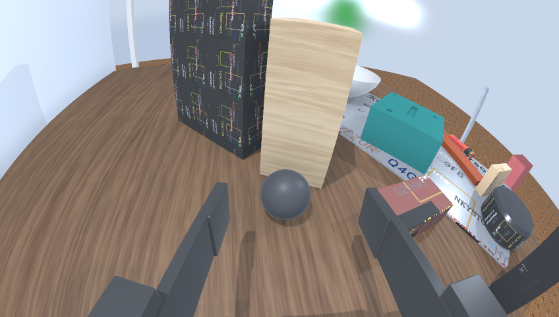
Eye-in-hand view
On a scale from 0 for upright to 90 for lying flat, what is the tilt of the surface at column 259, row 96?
About 0°.
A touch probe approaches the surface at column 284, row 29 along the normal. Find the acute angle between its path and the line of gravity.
About 90°.
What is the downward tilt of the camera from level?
About 38°.
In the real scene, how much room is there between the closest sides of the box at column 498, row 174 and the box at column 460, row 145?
About 2.8 inches.
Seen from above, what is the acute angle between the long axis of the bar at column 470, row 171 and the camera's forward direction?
About 7°.
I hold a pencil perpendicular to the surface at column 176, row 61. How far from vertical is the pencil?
About 90°.
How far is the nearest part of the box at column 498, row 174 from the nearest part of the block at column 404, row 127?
About 3.4 inches.
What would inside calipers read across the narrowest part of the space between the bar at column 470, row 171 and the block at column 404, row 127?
About 0.9 inches.
